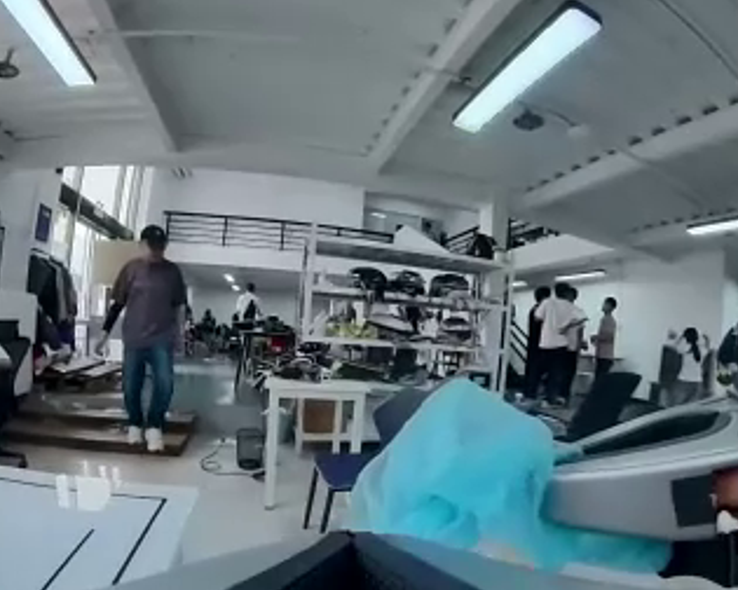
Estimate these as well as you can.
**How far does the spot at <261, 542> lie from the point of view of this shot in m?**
1.45

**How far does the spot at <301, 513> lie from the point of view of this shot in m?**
1.78

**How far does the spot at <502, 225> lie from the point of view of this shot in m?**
4.02

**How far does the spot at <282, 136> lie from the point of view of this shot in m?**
3.29

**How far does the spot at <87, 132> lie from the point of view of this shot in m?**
2.84

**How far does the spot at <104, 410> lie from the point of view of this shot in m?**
2.61

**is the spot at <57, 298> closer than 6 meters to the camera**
Yes.

